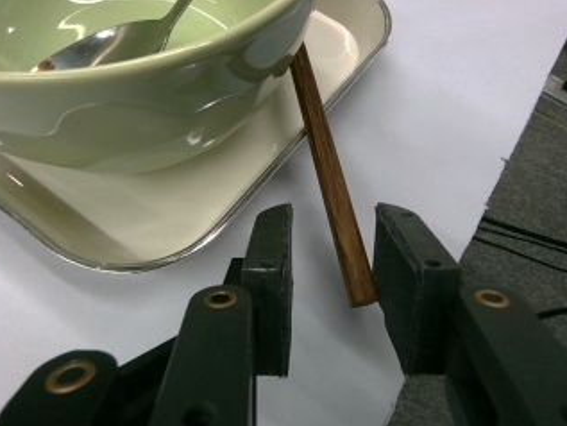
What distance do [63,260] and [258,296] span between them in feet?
0.24

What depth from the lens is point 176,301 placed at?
0.368 ft

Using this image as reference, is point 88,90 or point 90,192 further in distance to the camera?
point 90,192

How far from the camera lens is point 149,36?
120 millimetres

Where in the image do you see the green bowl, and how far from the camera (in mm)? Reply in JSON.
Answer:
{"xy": [101, 79], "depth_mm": 61}

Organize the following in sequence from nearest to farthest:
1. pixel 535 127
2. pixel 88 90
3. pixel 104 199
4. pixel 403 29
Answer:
pixel 88 90, pixel 104 199, pixel 403 29, pixel 535 127

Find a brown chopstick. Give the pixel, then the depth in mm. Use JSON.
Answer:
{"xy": [330, 181], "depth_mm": 98}

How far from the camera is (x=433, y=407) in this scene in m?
0.68

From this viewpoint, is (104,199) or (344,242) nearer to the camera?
(344,242)

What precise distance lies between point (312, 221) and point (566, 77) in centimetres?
127.8

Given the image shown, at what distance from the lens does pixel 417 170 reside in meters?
0.14

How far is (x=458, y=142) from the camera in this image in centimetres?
14.7

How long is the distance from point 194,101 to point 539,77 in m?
0.16

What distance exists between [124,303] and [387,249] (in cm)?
7.4

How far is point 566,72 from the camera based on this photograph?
106.4cm

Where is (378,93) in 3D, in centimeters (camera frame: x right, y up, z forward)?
(3.8, 4.8, 15.4)

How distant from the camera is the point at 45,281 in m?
0.11

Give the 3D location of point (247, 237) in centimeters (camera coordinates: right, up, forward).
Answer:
(-1.1, -0.8, 12.3)

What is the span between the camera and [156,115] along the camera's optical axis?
0.08 metres
